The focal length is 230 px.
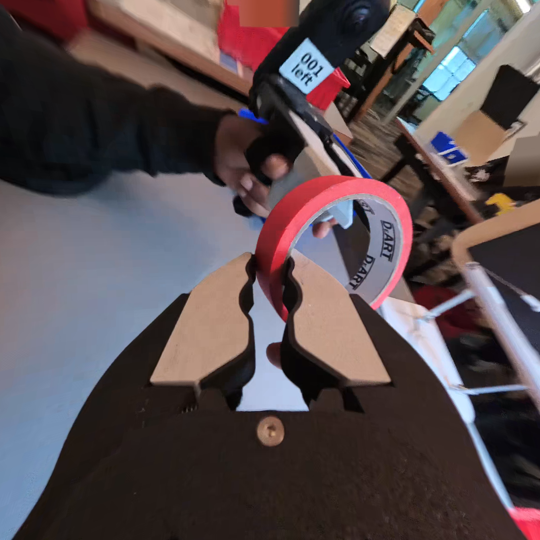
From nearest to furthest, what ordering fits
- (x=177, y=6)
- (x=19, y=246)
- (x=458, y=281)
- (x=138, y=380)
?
(x=138, y=380), (x=19, y=246), (x=177, y=6), (x=458, y=281)

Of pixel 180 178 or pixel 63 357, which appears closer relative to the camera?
pixel 63 357

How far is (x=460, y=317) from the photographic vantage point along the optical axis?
1.691m

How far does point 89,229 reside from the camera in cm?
27.6

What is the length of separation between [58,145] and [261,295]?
284 mm

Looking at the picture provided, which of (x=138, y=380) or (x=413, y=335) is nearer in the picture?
(x=138, y=380)

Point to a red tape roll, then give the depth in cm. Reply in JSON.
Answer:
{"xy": [334, 242], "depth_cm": 50.9}

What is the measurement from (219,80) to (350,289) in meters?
0.699

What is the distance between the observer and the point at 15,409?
178 millimetres

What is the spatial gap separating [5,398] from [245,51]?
865 millimetres

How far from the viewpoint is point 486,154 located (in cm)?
152.6

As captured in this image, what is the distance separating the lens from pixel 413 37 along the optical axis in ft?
7.650

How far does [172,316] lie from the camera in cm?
8.4

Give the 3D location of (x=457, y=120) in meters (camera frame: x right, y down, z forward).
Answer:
(3.347, -2.682, 4.094)

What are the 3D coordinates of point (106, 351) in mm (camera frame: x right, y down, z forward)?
(-158, 79, 223)

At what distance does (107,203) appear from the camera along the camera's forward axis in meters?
0.304

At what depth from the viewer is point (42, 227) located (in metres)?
0.253

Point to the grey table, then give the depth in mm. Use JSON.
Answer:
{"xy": [86, 263], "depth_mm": 256}

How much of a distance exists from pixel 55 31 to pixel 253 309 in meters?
0.749
